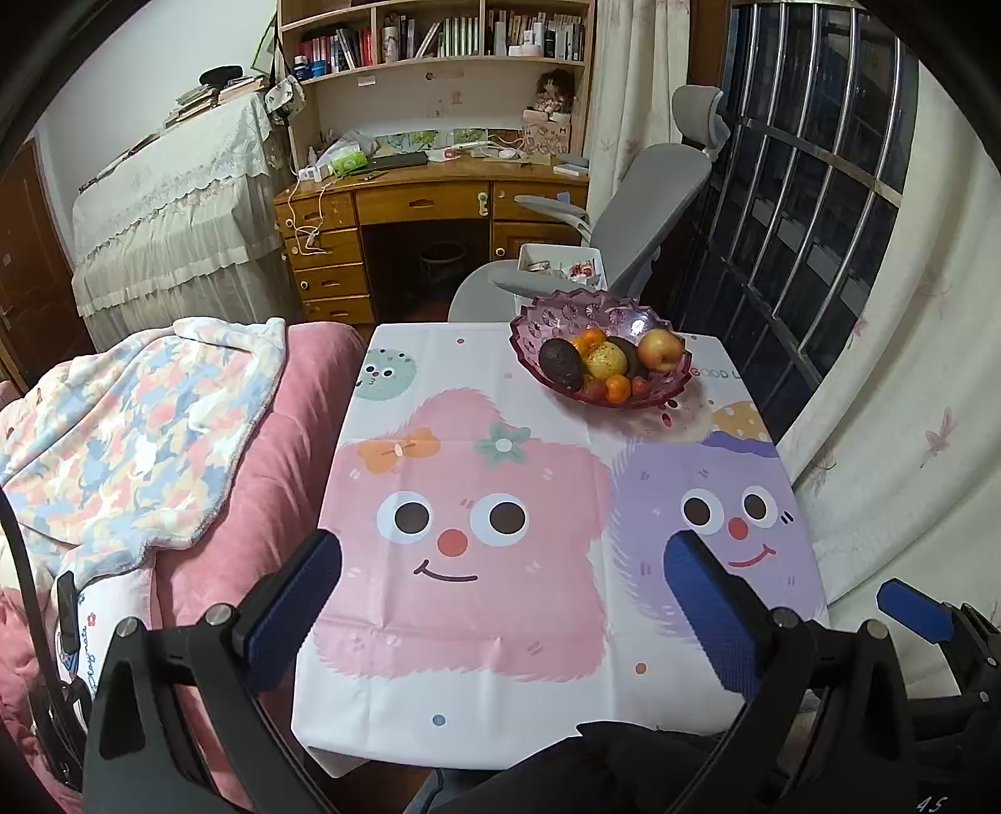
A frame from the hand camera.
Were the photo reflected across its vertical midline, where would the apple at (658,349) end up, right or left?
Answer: left
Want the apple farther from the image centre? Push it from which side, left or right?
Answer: left
